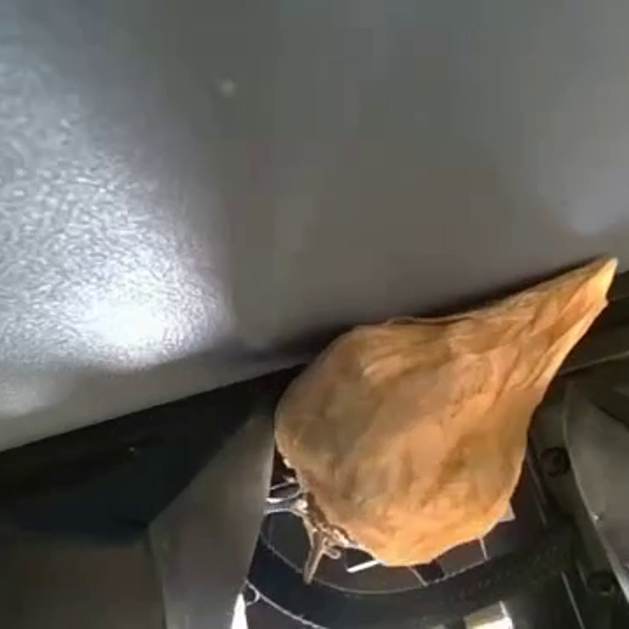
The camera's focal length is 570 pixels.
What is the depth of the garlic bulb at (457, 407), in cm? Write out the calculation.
Actual span ≈ 4.0 cm
Edge pixels: (433, 318), (491, 528)
Span in pixels = √((491 - 433)² + (528 - 318)²) = 218 px
Distance from the camera = focal length · actual span / span in pixels = 570 · 4.0 / 218 = 10.5 cm
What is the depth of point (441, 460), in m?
0.099
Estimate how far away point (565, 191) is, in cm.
8.3
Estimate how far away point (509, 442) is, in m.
0.105
